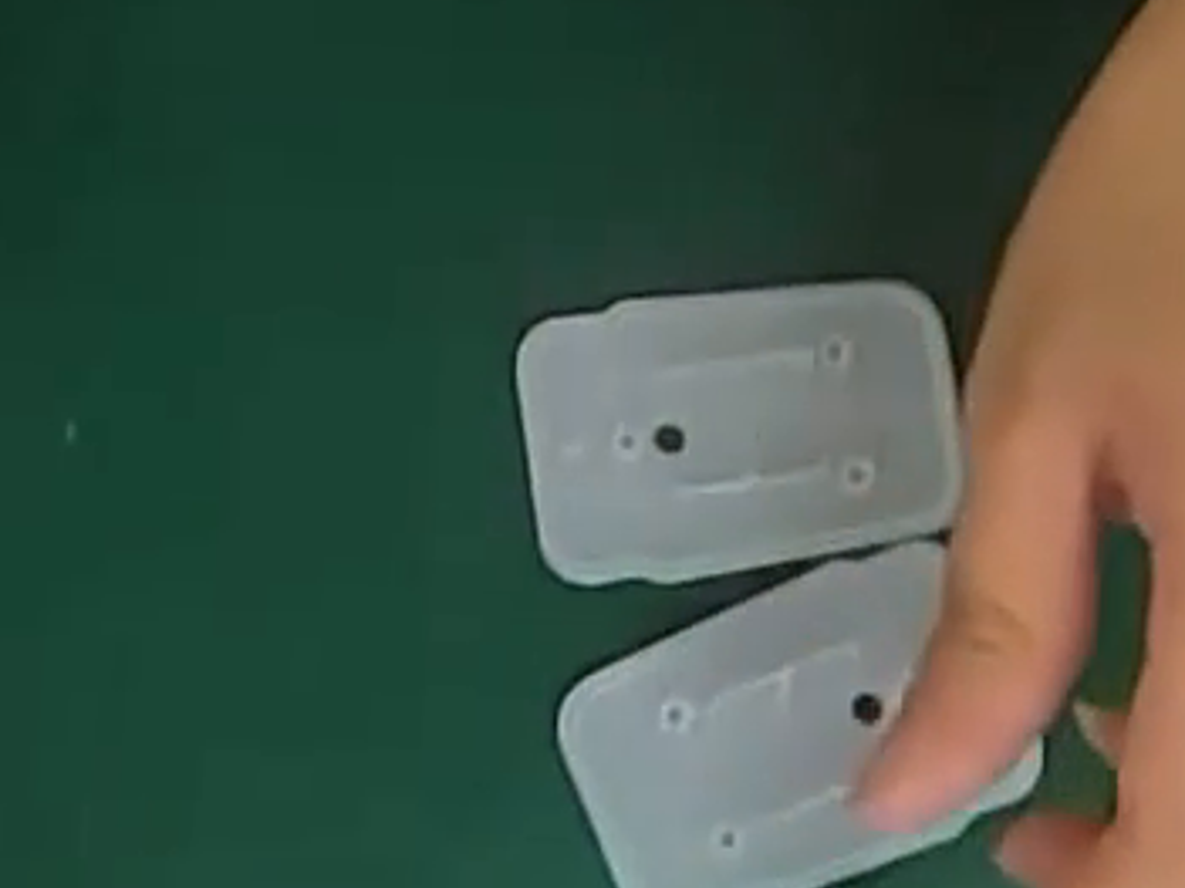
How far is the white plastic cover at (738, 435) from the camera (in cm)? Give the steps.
Edge pixels: (523, 457), (957, 404)
Real span ~ 7.1 cm
Span in the image = sqrt((957 - 523)**2 + (457 - 404)**2) = 437 px
Focal length ~ 2050 px
Distance from the camera = focal length * real span / span in the image = 2050 * 7.1 / 437 = 33.3 cm
